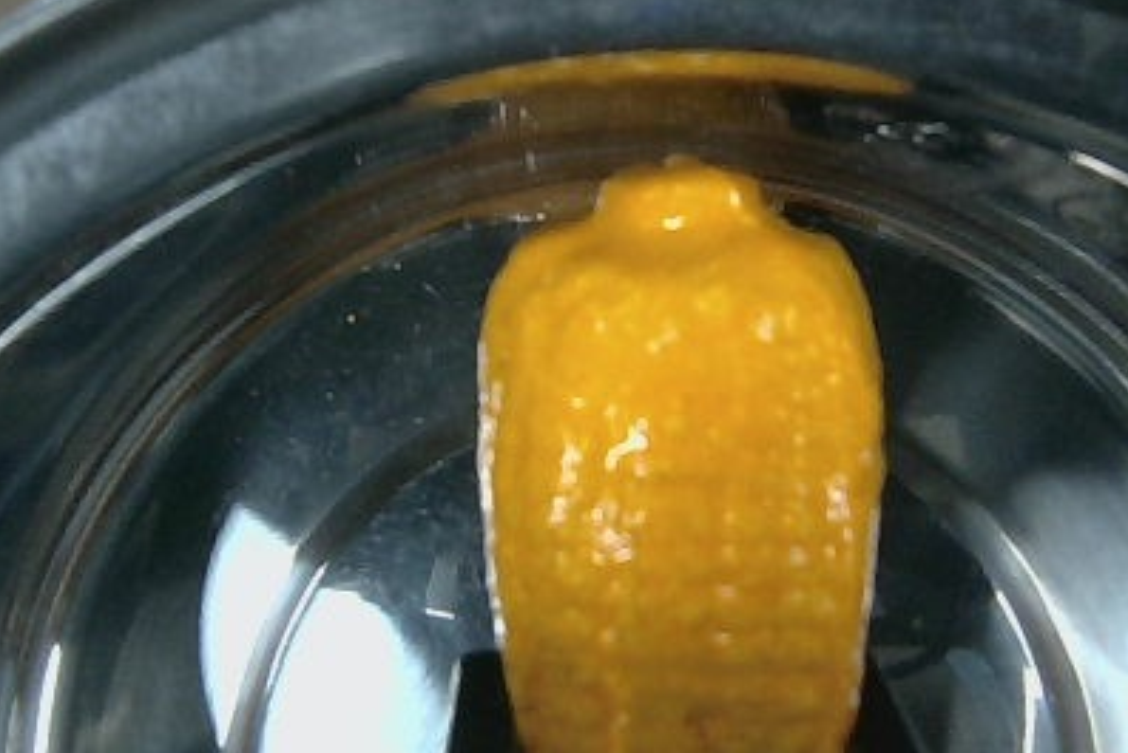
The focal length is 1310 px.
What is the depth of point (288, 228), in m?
0.17
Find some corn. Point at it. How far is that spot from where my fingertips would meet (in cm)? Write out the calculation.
Where the fingertips would meet: pixel (668, 740), depth ≈ 16.0 cm
Corn: pixel (683, 544), depth ≈ 13.1 cm
Ahead = object depth − fingertip depth = 13.1 − 16.0 = -2.9 cm
Right of the fingertips ≈ 0.0 cm
Down from the fingertips ≈ -3.0 cm
Total distance = √(ahead² + right² + down²) = √((-2.9)² + 0.0² + (-3.0)²) = 4.2 cm
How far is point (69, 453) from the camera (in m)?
0.17
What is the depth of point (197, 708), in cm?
20.3
